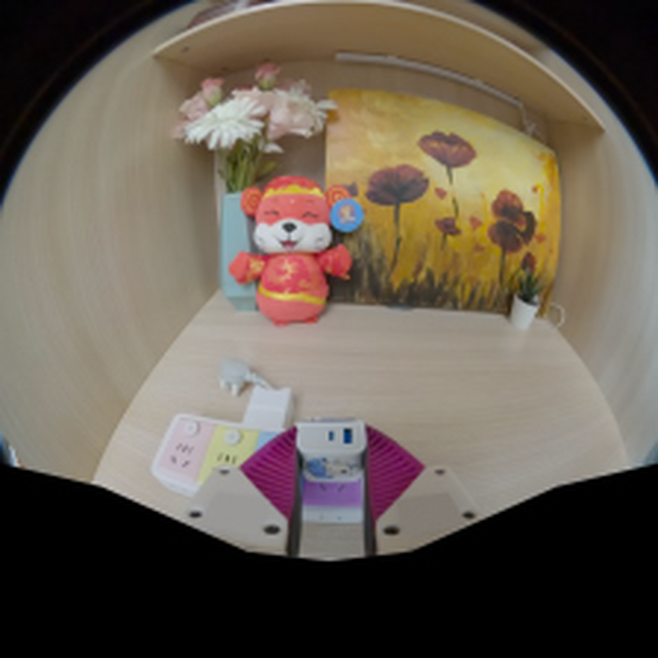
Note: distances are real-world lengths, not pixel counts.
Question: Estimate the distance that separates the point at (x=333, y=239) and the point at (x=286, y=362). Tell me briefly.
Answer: Just about 212 millimeters.

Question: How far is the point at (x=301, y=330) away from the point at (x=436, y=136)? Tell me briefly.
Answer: 402 millimeters or so.

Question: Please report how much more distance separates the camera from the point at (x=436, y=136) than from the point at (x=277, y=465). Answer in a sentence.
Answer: The point at (x=436, y=136) is 208 millimeters farther back.

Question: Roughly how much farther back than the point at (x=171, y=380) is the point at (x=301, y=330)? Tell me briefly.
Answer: Estimated 94 millimeters.

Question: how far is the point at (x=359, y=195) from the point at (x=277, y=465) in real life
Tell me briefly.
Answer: About 391 millimeters.

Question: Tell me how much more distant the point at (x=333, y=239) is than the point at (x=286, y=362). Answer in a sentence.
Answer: It's 71 millimeters deeper.

